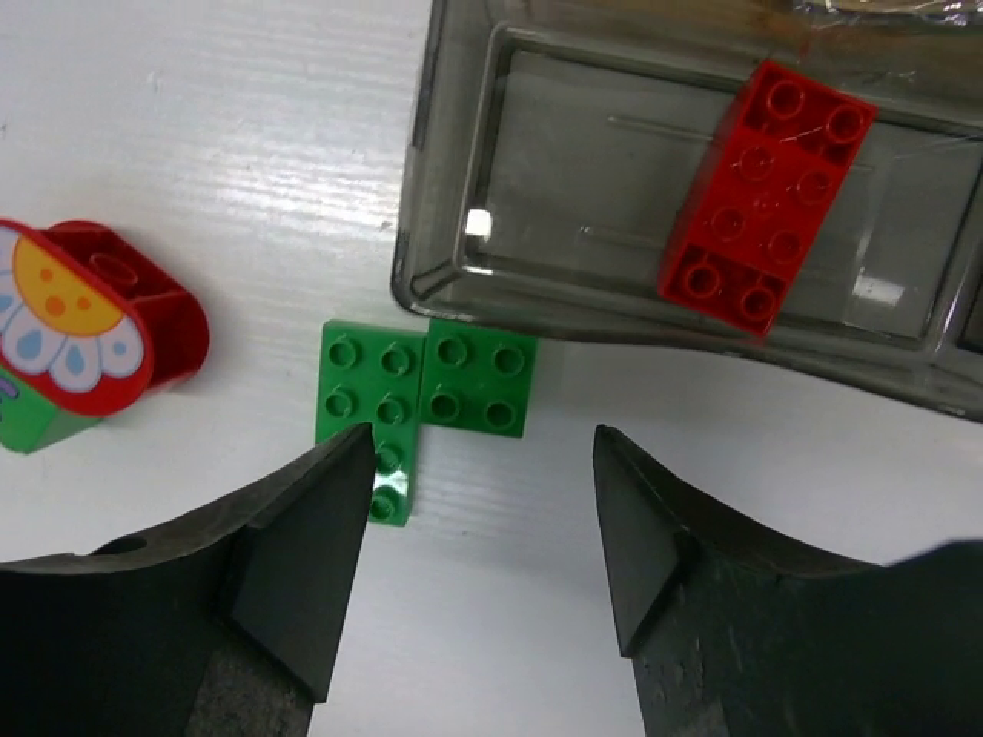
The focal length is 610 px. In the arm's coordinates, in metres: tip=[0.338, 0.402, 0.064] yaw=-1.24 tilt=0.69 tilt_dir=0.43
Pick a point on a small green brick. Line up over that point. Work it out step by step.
Small green brick: at (476, 387)
Where the gripper would land: (493, 413)
Offset right in the image ≈ -0.005 m
Offset up in the image ≈ 0.008 m
Image right, in the arm's axes = (cos(yaw), sin(yaw)) = (cos(-1.24), sin(-1.24)) = (0.325, -0.946)
Image up, in the arm's axes = (-sin(yaw), cos(yaw)) = (0.946, 0.325)
Move = offset right × image right + offset up × image up = -0.005 × (0.325, -0.946) + 0.008 × (0.946, 0.325) = (0.006, 0.007) m
New position = tip + move = (0.338, 0.402) + (0.006, 0.007) = (0.344, 0.409) m
Length of the move = √(0.006² + 0.007²) = 0.009 m
Lined up to begin with (within 0.02 m)? 0.009 < 0.02, so yes
